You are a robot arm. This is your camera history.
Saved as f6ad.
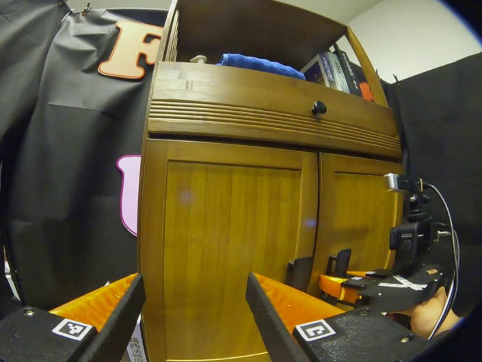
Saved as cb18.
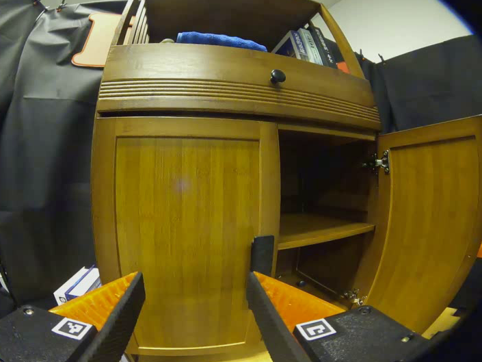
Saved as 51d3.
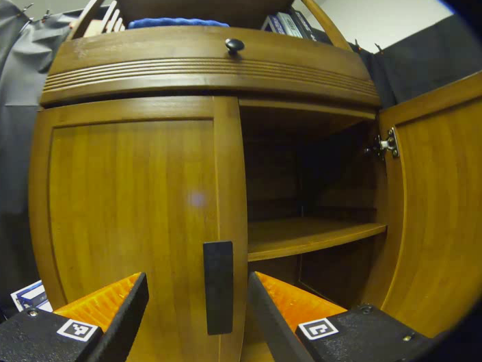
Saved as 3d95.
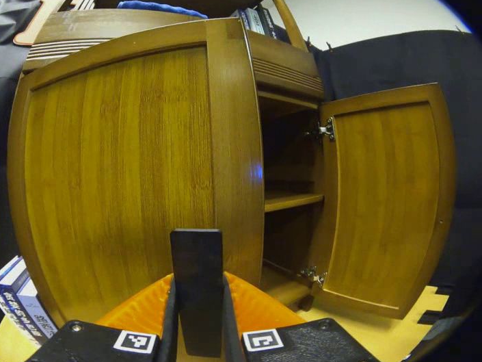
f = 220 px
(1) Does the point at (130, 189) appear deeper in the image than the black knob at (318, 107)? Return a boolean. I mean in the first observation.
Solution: true
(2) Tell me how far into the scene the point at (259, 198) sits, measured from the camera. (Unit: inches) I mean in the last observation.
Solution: 5.6
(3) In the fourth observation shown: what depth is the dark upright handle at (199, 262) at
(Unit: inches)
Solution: 4.2
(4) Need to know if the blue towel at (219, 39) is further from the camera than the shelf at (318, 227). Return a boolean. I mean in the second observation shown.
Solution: false
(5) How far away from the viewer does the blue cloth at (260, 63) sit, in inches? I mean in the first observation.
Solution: 14.0
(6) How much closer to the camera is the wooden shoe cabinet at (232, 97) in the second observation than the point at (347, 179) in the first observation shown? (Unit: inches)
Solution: 2.6
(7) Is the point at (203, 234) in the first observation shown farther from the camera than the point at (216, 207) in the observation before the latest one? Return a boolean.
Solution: true
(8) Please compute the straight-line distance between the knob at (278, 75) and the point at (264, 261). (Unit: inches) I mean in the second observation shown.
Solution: 12.3
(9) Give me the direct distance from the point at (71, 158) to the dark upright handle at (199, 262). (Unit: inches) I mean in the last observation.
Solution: 5.3
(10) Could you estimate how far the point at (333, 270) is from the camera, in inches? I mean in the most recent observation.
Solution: 16.9
